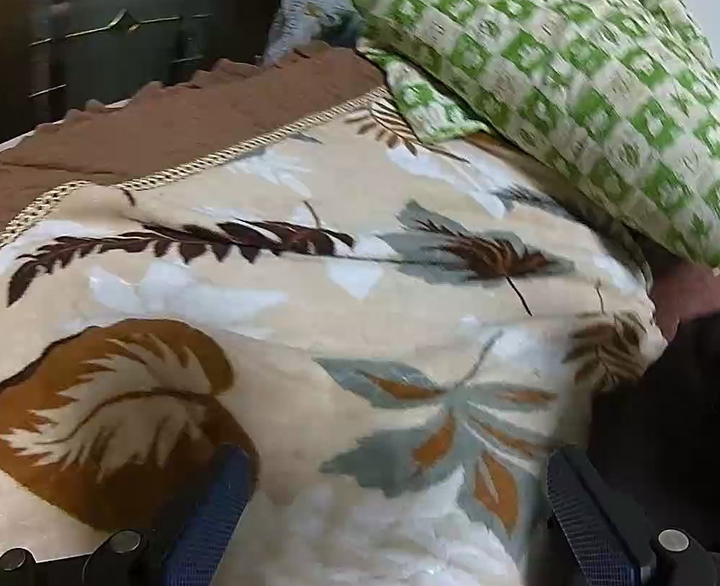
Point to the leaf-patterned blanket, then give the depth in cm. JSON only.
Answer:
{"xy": [260, 311], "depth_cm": 24.9}

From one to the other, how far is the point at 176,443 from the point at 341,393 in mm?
91

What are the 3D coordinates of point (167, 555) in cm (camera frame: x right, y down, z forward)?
(-3.7, 4.7, 6.5)

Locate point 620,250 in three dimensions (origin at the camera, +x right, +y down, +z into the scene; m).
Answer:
(0.295, -0.054, 0.441)

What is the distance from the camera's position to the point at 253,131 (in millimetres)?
377

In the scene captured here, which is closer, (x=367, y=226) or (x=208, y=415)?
(x=208, y=415)

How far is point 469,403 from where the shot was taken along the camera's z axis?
250 millimetres

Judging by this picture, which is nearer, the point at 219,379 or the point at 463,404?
the point at 219,379

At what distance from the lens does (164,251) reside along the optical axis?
9.91 inches

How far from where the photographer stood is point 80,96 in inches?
24.04

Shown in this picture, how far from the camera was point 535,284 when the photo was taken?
351 millimetres

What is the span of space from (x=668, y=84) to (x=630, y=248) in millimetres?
206

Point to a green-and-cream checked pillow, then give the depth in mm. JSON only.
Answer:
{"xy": [582, 68], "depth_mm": 341}

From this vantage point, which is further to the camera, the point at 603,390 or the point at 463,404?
the point at 603,390

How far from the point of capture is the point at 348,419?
0.712 ft

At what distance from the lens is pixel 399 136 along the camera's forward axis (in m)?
0.44

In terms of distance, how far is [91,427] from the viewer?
0.16 metres

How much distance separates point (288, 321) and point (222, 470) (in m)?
0.16

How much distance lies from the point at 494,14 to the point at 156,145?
34.7 centimetres
